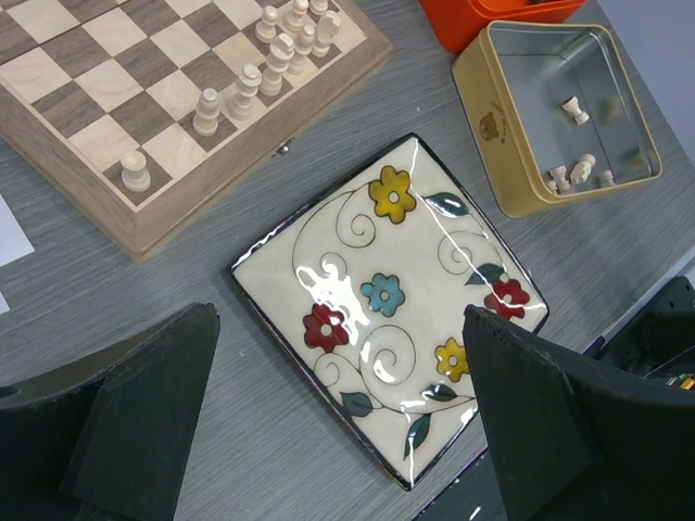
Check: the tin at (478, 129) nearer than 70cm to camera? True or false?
true

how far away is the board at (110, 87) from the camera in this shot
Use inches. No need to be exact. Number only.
11

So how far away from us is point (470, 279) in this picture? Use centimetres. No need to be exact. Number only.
38

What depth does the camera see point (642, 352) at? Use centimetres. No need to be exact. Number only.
44

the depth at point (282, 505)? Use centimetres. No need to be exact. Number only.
29

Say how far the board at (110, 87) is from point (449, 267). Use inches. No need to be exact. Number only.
11

